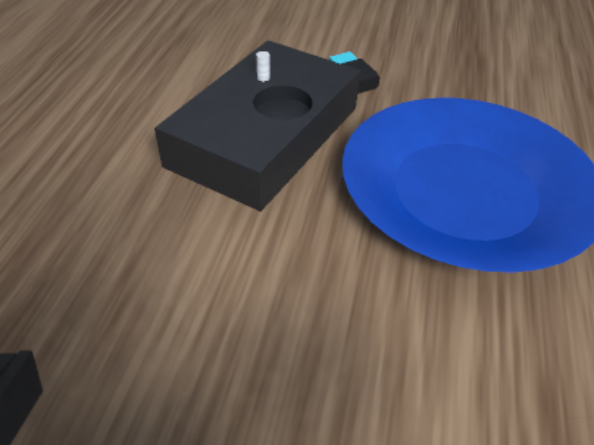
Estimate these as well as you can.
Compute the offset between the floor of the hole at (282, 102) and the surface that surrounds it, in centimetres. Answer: 1.0
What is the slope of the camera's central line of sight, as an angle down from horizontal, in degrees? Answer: 46
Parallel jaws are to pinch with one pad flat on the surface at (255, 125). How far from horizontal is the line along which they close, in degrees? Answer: 90
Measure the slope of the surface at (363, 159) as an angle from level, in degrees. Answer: 22
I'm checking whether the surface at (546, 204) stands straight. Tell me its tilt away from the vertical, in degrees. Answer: 64
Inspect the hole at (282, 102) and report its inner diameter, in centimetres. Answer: 3.9
